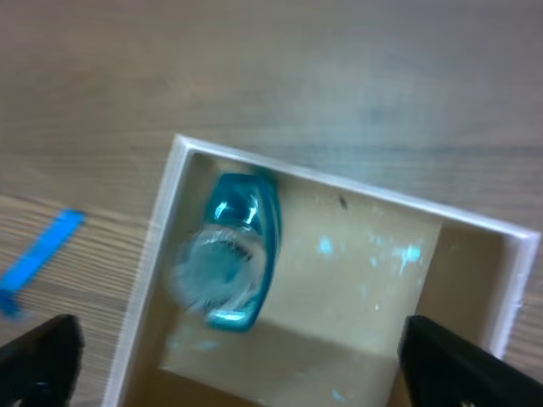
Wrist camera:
**Question:** Tell me how far into the scene the point at [316, 147] sits, measured from the camera. A rough figure will do.
**Answer:** 286 millimeters

**Question:** Does the point at [85, 159] fall at a range of less than 100 millimeters from the camera? True or false?
**Answer:** False

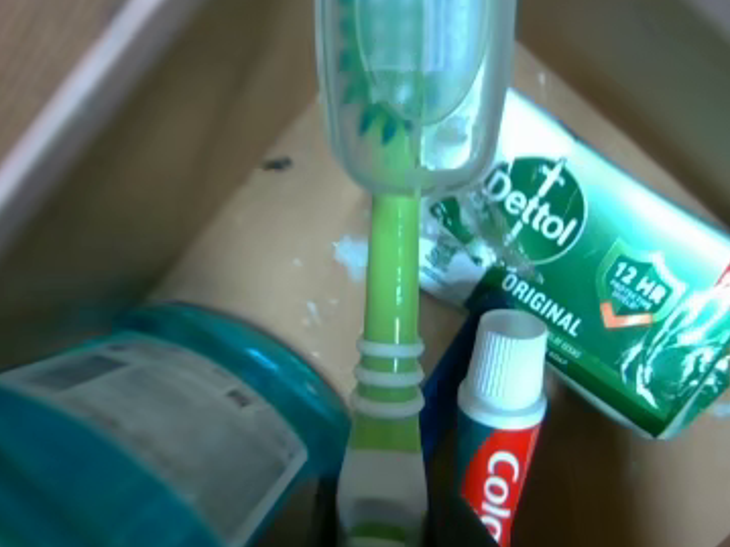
**Question:** Tell me how far into the scene the point at [566, 49] sits, measured from the camera. A rough figure will do.
**Answer:** 170 millimeters

**Question:** Does the point at [609, 47] fall at a range of less than 200 millimeters from the camera? True or false?
**Answer:** True

